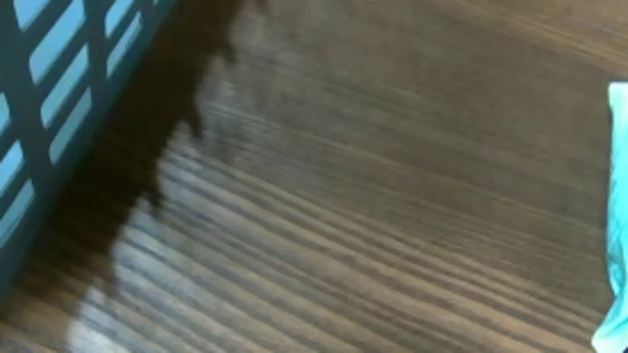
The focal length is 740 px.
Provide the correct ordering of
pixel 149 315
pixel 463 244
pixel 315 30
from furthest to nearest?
pixel 315 30 > pixel 463 244 > pixel 149 315

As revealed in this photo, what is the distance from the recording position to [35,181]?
0.231m

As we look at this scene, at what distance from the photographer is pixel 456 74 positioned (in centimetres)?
32.8

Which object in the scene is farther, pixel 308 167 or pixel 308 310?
pixel 308 167

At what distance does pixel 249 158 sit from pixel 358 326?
0.080 metres

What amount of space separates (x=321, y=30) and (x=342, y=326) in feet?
0.451

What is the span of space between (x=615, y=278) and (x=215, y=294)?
0.144 meters

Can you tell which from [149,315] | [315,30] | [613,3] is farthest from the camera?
[613,3]

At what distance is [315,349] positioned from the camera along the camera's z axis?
10.36 inches

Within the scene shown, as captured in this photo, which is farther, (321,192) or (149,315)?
(321,192)

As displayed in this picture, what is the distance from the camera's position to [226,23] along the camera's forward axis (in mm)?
331

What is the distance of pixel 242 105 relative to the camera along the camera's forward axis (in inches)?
12.22

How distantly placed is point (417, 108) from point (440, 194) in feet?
0.138

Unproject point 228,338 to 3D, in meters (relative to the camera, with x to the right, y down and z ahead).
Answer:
(-0.029, 0.056, 0.263)

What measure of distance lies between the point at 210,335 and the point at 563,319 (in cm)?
12.9

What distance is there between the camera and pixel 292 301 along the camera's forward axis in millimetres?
271

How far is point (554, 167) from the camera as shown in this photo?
0.308 m

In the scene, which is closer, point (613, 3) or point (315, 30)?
point (315, 30)

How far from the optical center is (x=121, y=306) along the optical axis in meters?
0.265

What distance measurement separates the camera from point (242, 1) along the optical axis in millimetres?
339

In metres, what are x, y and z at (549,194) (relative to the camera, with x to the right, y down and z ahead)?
(0.097, 0.007, 0.301)

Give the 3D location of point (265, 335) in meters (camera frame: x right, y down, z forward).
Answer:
(-0.017, 0.056, 0.264)

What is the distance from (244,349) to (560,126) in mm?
165
